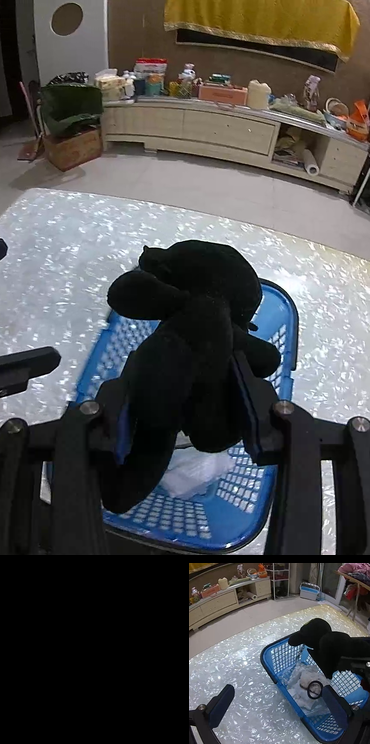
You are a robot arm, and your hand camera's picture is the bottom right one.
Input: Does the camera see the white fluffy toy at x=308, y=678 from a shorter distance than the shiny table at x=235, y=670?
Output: Yes
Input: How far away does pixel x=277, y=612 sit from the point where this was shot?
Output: By my estimate, pixel x=277, y=612 is 138.7 cm from the camera.
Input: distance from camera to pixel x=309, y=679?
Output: The distance between the lens and pixel x=309, y=679 is 26.5 cm.
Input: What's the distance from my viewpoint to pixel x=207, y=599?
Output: From the viewpoint of this photo, pixel x=207, y=599 is 99.7 cm away.
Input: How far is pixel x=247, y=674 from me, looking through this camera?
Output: From the viewpoint of this photo, pixel x=247, y=674 is 35.1 cm away.
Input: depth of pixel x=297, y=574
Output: The distance between the lens and pixel x=297, y=574 is 144.1 cm.
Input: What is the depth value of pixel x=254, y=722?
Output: The scene depth at pixel x=254, y=722 is 25.3 cm.
